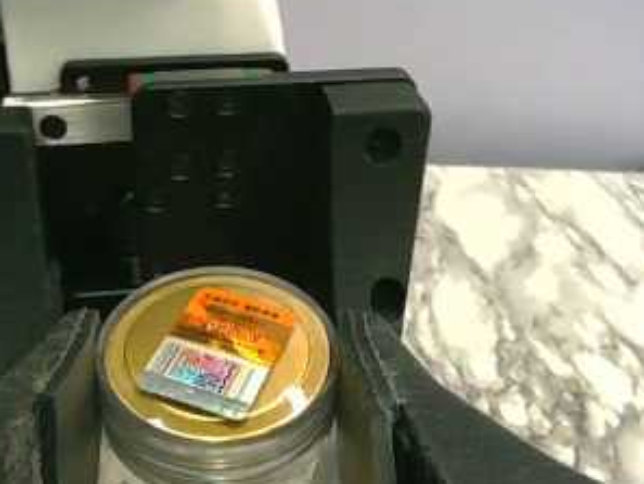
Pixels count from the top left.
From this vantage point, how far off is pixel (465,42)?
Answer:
Estimated at 80.8 cm.
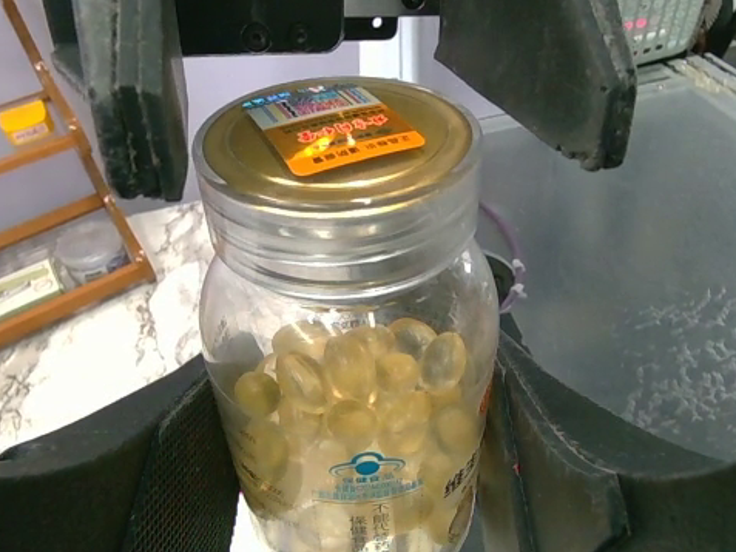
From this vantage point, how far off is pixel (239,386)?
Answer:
Estimated at 9.1 cm.
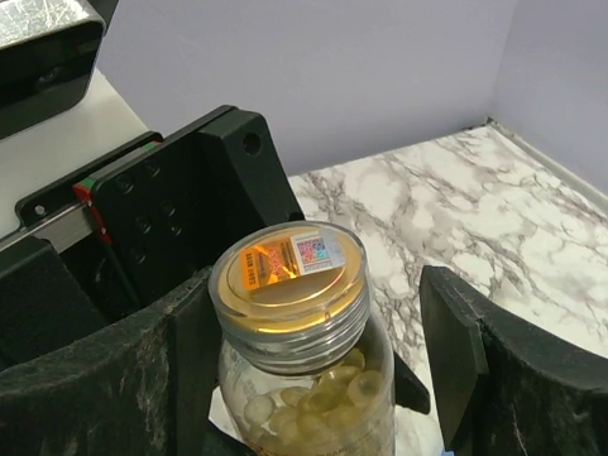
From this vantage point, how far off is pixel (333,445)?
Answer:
Estimated at 13.2 cm.
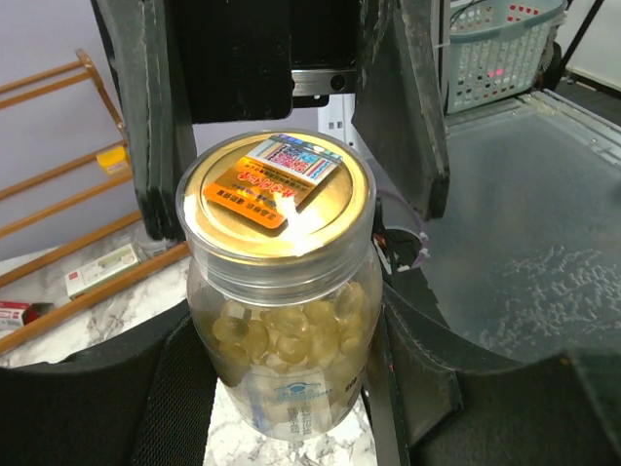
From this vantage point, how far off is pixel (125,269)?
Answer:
Estimated at 59.6 cm.
